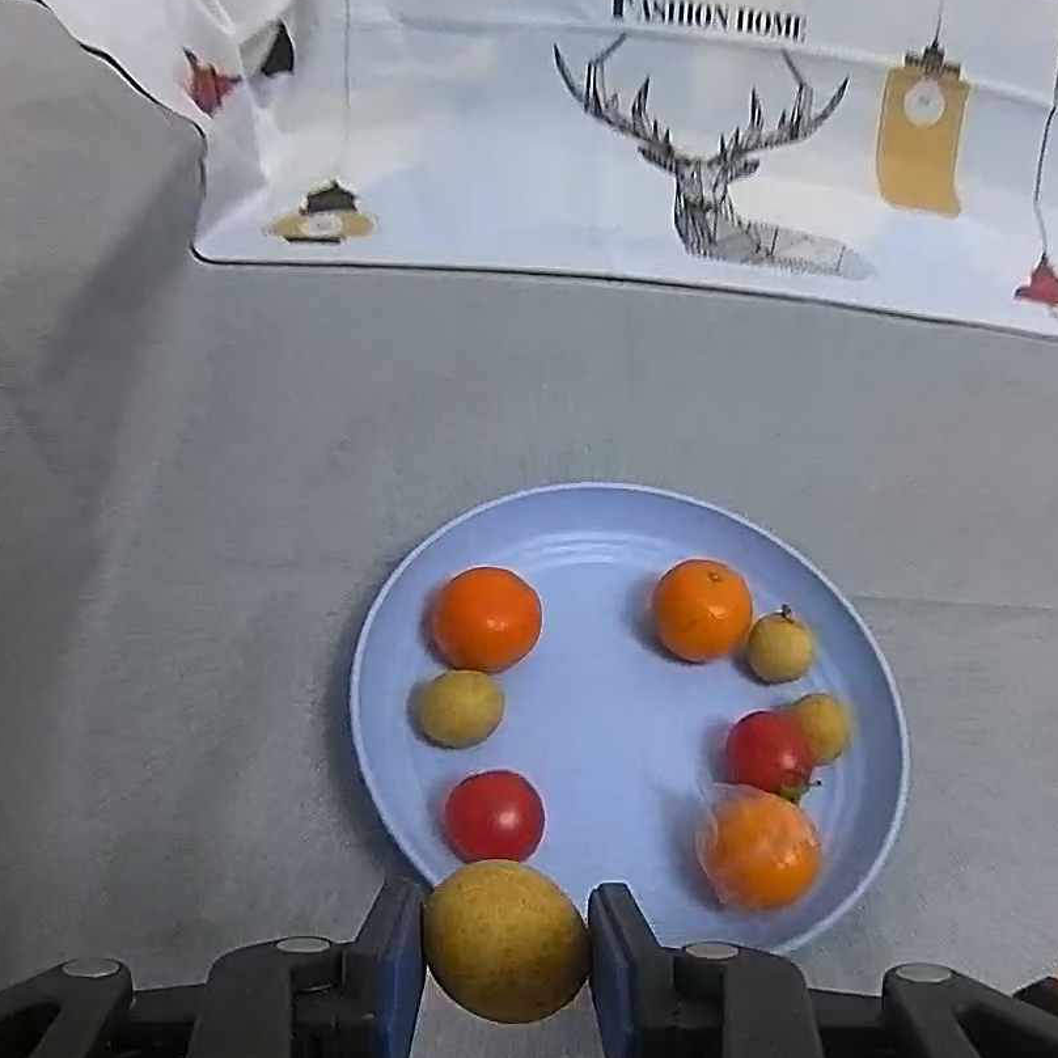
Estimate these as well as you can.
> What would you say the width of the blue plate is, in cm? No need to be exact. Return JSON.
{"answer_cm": 20}
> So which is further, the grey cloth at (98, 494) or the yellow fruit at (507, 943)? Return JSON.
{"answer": "grey cloth"}
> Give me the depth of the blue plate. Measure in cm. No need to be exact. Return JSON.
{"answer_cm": 35}
